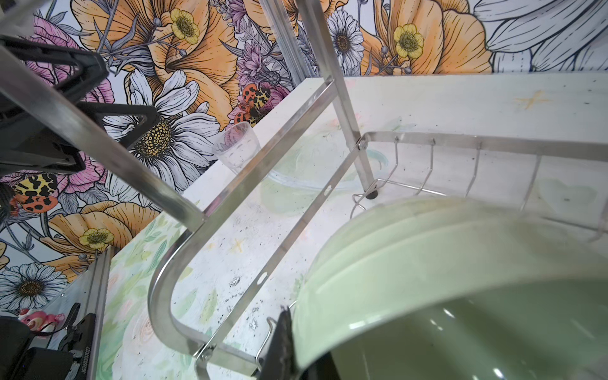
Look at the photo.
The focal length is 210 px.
Prompt: distance from camera to pixel column 110, row 40 in meters?
Response: Around 0.44 m.

Prompt: Quick one: depth of pixel column 427, row 21 in meters?
Response: Around 0.36 m.

Prompt: How far would I have to move to get from pixel column 474, row 60 to pixel column 110, row 40 in a straight line in meters?
Response: Around 0.69 m.

Prompt: what depth is pixel column 271, row 147 at
Give it in meters.
Response: Around 0.16 m.

Prompt: How far back from the lens is pixel column 474, row 60 in meters?
Response: Around 0.34 m.

Prompt: what's the real distance pixel column 271, row 147 to pixel column 149, row 63
Give it in meters.
Response: Around 0.53 m.

Prompt: What is the depth value of pixel column 177, row 108 in meters?
Response: Around 0.55 m.

Prompt: Could you estimate how far pixel column 149, row 63 is from the camera in meters?
Response: Around 0.49 m.

